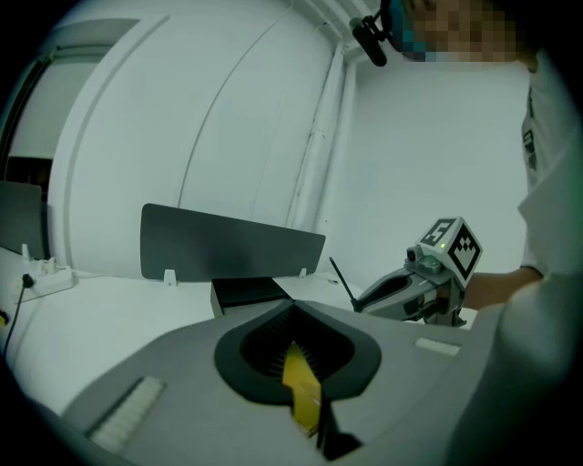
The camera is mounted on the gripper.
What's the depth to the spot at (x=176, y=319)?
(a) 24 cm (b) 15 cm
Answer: (a) 24 cm
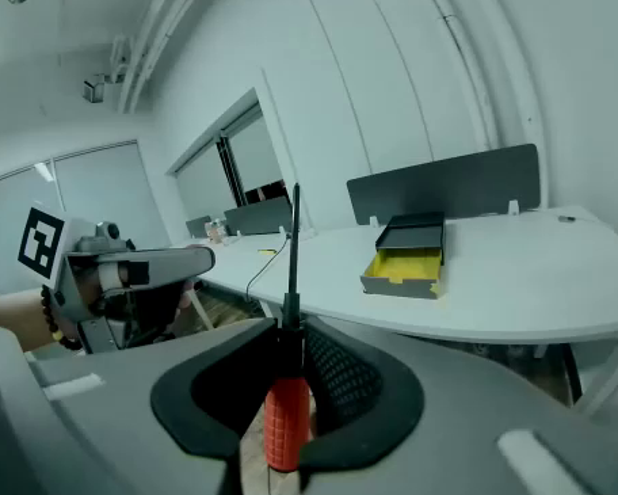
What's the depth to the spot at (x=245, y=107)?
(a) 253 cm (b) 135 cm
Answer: (b) 135 cm
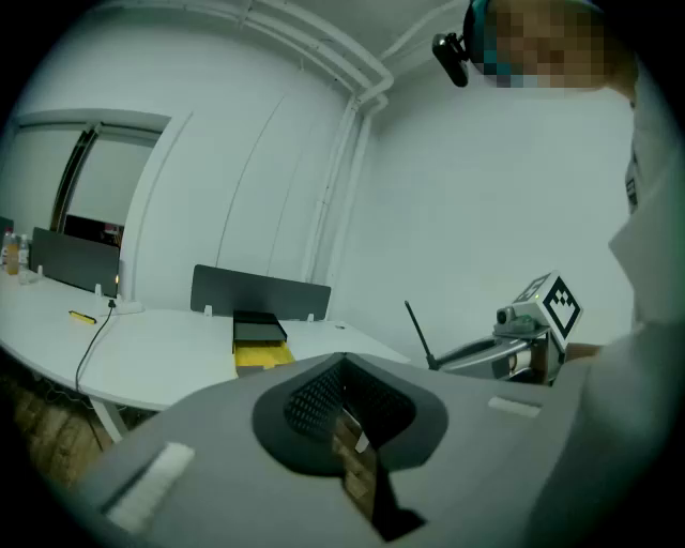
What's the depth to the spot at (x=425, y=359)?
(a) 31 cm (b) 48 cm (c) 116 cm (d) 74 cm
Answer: (d) 74 cm
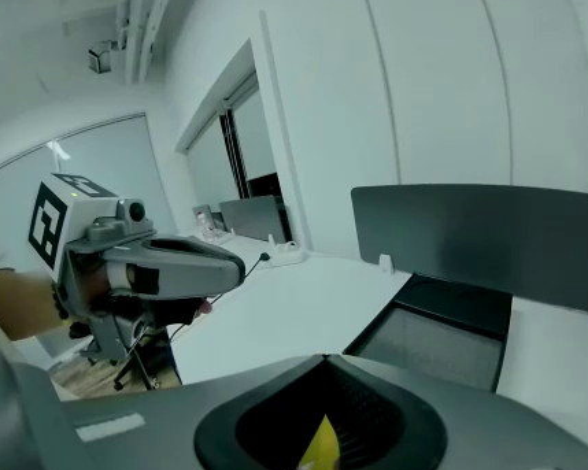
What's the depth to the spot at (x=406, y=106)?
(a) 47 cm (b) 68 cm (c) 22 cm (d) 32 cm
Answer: (a) 47 cm
